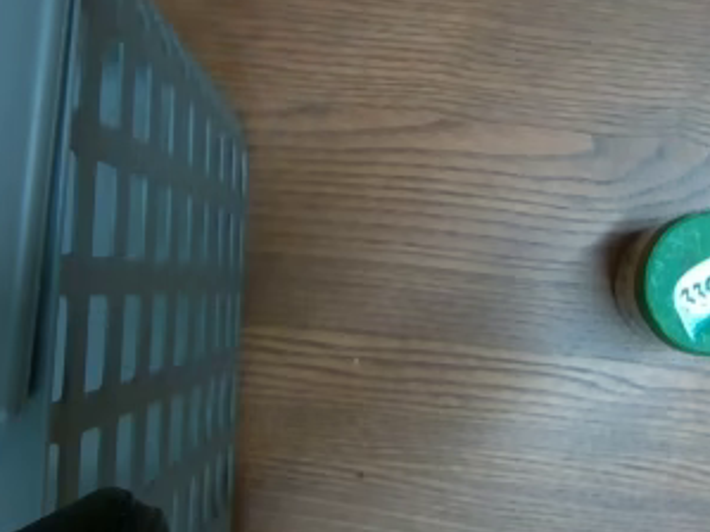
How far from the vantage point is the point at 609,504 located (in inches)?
15.76

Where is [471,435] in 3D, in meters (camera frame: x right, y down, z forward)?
(0.064, 0.092, 0.415)

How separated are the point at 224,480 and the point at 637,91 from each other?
0.959 feet

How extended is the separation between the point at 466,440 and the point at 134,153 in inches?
9.77

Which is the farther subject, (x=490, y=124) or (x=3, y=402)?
(x=490, y=124)

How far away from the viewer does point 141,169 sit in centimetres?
24.9

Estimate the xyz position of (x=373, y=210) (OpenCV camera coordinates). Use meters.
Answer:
(0.012, -0.030, 0.429)

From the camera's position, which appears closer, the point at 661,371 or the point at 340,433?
the point at 661,371

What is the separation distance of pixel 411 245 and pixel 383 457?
0.378ft

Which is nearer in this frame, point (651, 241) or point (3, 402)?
point (3, 402)

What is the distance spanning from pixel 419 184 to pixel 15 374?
0.927ft

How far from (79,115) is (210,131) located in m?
0.129

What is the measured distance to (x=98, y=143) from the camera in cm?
21.5

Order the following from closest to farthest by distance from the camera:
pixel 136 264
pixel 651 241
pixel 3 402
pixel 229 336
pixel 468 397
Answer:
pixel 3 402 → pixel 136 264 → pixel 651 241 → pixel 229 336 → pixel 468 397

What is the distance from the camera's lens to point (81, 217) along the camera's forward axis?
0.207m

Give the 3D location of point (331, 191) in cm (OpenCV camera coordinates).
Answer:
(-1.1, -4.1, 43.3)

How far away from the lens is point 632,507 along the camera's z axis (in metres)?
0.398

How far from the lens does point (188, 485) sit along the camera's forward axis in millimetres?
316

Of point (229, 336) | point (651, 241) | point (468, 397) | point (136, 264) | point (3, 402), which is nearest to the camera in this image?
point (3, 402)

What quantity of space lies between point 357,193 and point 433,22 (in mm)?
104

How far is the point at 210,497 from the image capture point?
35.4 cm

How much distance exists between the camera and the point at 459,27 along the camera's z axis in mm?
424

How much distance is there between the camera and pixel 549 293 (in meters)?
0.410
